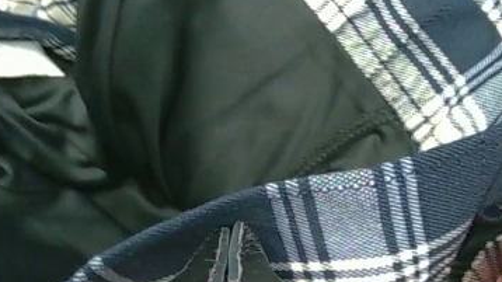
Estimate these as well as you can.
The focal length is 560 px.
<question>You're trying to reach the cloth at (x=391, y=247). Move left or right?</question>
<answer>Right.</answer>
